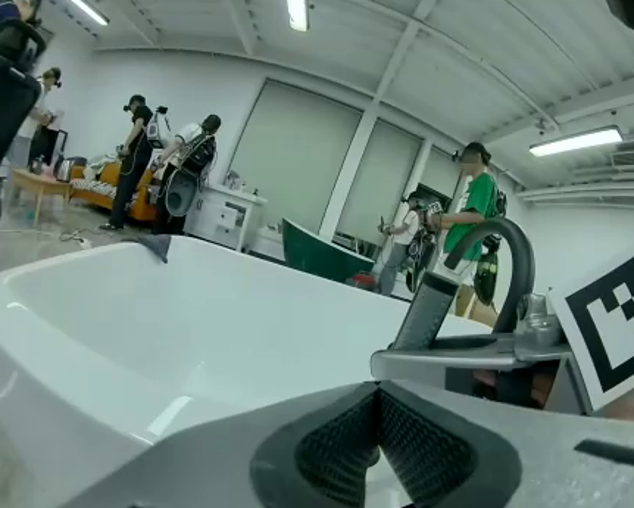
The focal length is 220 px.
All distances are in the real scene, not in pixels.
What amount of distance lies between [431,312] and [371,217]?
3322 mm

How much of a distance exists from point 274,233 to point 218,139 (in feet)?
5.442

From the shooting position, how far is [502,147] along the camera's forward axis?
98.23 inches

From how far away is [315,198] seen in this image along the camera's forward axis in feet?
10.849

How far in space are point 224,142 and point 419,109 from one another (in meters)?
2.893

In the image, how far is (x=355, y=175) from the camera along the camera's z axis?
3.243m

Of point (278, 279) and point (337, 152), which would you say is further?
point (337, 152)

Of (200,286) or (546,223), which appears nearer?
(200,286)

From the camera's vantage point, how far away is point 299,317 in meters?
0.796

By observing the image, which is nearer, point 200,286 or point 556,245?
point 200,286

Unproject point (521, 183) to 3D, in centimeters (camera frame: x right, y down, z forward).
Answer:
(344.3, -135.5, 277.5)

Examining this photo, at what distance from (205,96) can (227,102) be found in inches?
15.61

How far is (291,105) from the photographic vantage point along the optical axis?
3121mm

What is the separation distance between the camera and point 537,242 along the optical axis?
103.96 inches

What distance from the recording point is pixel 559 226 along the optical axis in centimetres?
225.3

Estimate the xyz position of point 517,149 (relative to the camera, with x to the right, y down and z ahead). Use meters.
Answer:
(2.847, -1.679, 2.325)

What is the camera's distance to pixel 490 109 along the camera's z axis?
2041 millimetres

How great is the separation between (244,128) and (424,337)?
12.427 feet

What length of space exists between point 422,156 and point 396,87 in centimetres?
109.6

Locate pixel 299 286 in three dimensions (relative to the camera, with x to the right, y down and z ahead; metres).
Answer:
(-0.068, 0.120, 0.838)

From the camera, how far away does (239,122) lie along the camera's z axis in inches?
123.41
